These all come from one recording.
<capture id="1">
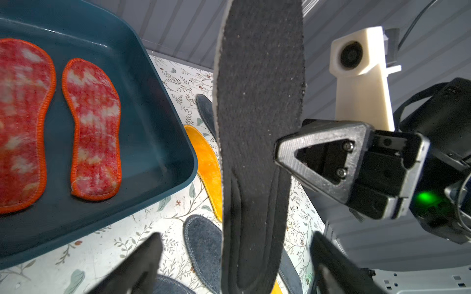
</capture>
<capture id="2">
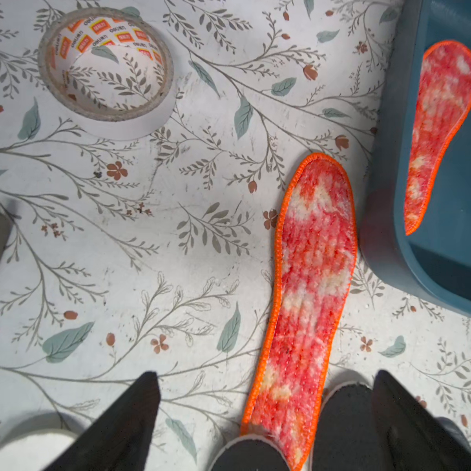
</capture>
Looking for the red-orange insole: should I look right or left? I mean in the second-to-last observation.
left
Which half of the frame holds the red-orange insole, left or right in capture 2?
right
